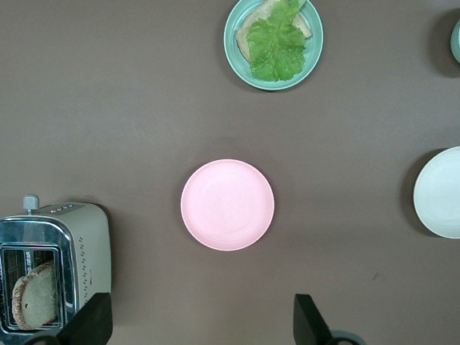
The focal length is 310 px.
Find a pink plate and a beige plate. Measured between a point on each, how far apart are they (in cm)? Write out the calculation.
Pink plate: pixel (227, 204), depth ≈ 67.4 cm
Beige plate: pixel (446, 193), depth ≈ 64.8 cm
Offset in the image plane ≈ 46.1 cm
Depth offset = 67.4 − 64.8 = 2.6 cm
Distance = √(offset in the image plane² + depth offset²) = √(46.1² + 2.6²) = 46.2 cm
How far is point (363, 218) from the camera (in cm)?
67.7
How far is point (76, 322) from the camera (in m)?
0.12
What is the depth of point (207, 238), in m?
0.68
